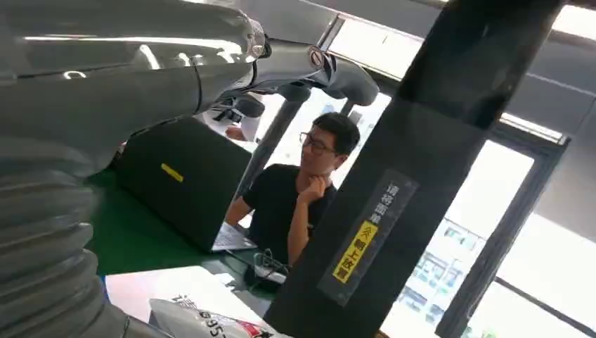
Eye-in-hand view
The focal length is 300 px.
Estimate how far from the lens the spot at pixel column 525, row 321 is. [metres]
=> 1.39m
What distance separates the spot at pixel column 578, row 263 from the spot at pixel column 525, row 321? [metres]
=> 0.35m
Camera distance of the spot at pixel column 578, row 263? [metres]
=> 1.35m
